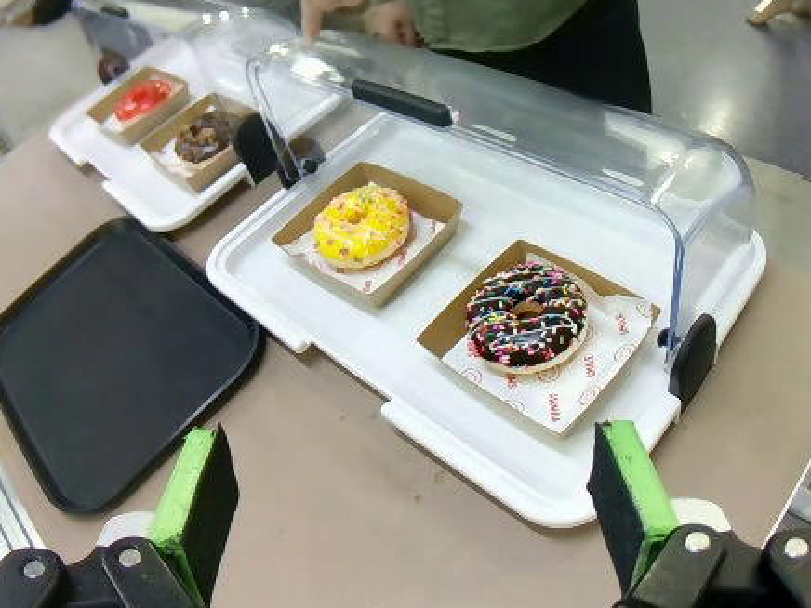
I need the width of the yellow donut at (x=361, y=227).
Around 90 mm
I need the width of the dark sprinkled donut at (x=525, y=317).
Around 89 mm
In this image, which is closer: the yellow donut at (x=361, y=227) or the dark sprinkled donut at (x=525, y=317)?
The dark sprinkled donut
